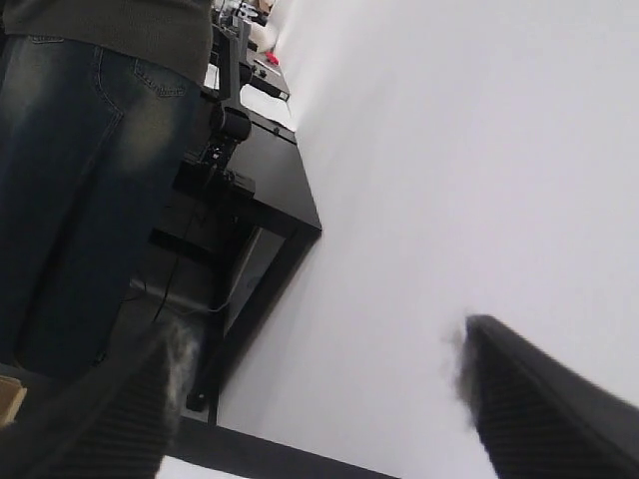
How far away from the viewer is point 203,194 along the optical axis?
1.217m

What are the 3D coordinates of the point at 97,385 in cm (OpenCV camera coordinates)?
(-3.9, 3.0, 8.7)

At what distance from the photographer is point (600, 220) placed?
1.762 feet

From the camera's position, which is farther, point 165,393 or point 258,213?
point 258,213

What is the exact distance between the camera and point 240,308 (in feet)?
5.573

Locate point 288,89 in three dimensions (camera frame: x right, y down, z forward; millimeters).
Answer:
(-181, -719, 2771)

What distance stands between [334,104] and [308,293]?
30.89 inches

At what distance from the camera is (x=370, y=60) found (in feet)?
5.063

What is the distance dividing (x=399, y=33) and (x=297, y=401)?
101.0 centimetres

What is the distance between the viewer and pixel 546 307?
0.561 metres

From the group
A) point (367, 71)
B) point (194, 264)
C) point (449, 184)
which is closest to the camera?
point (449, 184)

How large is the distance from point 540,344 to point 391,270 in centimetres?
37.4

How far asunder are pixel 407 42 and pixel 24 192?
0.971m

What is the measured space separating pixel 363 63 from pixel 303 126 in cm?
53.4

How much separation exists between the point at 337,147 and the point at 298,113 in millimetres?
840

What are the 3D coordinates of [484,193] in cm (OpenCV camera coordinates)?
(24.8, -3.5, 74.0)

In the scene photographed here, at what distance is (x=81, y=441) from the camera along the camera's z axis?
0.072 m

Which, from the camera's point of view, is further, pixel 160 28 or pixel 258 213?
pixel 258 213

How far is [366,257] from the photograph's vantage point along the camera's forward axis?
1.020m

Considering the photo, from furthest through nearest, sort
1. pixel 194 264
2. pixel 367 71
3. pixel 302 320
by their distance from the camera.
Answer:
pixel 194 264 → pixel 367 71 → pixel 302 320

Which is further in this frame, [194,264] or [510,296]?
[194,264]

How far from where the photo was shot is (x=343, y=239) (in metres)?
1.173

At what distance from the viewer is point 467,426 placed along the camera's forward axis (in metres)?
0.602
